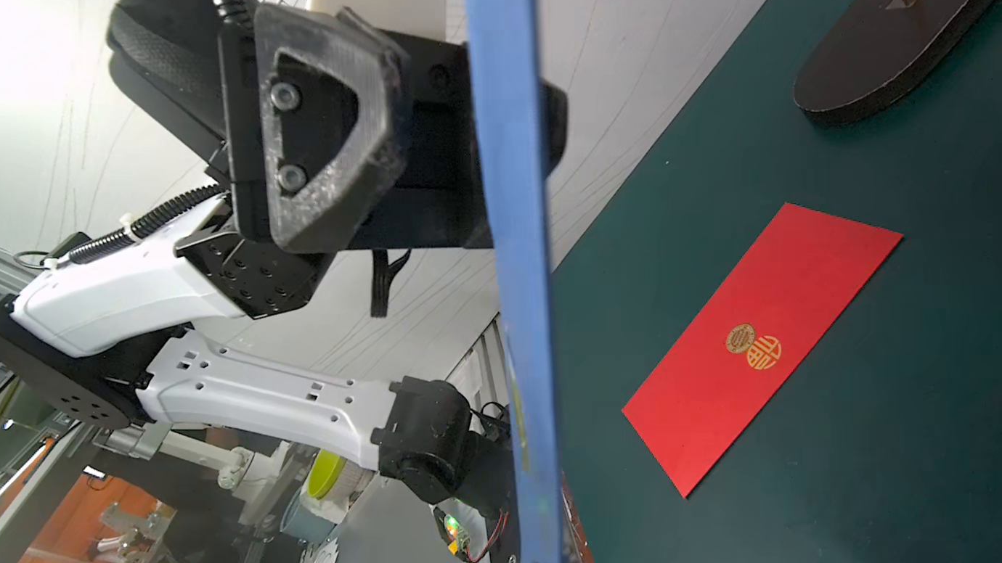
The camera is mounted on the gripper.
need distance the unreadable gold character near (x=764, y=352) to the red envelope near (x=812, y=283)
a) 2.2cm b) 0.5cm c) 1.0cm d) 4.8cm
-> d)
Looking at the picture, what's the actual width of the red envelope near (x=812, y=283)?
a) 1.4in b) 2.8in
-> b)
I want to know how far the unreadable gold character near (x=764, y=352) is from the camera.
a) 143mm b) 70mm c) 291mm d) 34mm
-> c)
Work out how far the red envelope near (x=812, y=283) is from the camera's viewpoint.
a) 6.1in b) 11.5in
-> b)
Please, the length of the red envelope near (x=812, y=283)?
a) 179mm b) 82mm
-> a)
